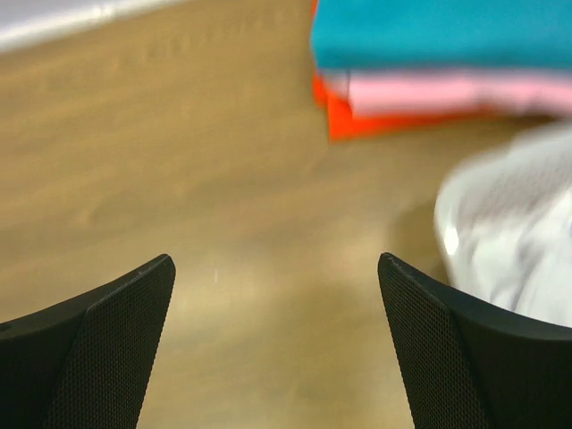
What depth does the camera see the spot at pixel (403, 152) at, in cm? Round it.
Its depth is about 34 centimeters.
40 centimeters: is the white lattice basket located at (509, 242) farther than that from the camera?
no
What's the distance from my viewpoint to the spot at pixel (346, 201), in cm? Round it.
34 centimeters from the camera.
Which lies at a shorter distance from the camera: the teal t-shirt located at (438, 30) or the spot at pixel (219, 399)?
The teal t-shirt located at (438, 30) is nearer the lens.
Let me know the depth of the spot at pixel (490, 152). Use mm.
328 millimeters from the camera.
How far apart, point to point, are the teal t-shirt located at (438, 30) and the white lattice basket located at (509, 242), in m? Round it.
Roughly 0.17 meters.
